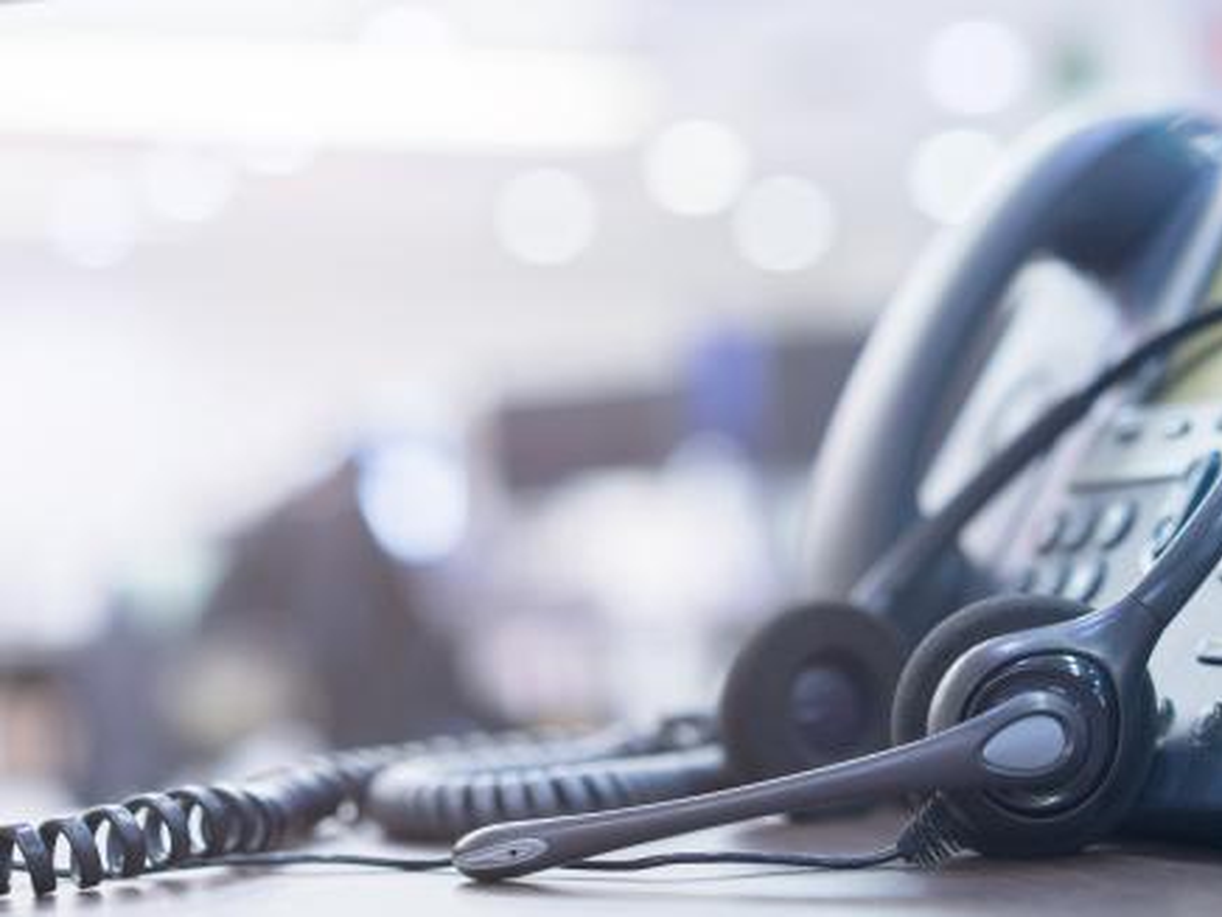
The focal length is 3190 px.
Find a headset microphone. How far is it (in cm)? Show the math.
Position in the image: (903, 769)
Edge pixels: (455, 865), (1088, 730)
Size in the image = √((1088 - 455)² + (865 - 730)²) = 647 px
True size ≈ 12.7 cm
Depth = focal length × true size / size in the image = 3190 × 12.7 / 647 = 62.6 cm
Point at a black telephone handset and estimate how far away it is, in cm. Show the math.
Position in the image: (968, 287)
Edge pixels: (805, 584), (1170, 113)
Size in the image = √((1170 - 805)² + (584 - 113)²) = 596 px
True size ≈ 16.4 cm
Depth = focal length × true size / size in the image = 3190 × 16.4 / 596 = 87.8 cm
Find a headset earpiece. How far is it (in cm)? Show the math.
Position in the image: (1035, 674)
Edge pixels: (962, 609), (1100, 839)
Size in the image = √((1100 - 962)² + (839 - 609)²) = 268 px
True size ≈ 5.3 cm
Depth = focal length × true size / size in the image = 3190 × 5.3 / 268 = 63.1 cm
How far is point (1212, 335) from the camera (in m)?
0.780
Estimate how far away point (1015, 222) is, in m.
0.876
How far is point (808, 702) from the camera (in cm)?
76.4
